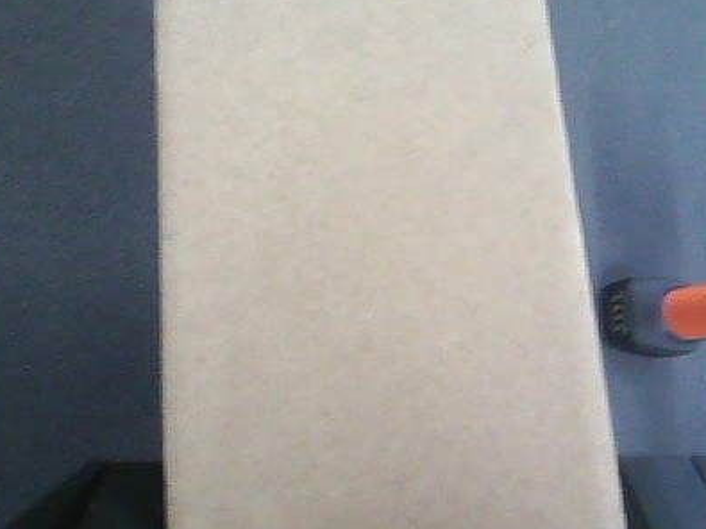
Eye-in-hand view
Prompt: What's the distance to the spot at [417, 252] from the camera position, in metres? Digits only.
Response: 0.089

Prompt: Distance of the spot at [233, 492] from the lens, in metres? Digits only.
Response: 0.085

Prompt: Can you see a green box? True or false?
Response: false

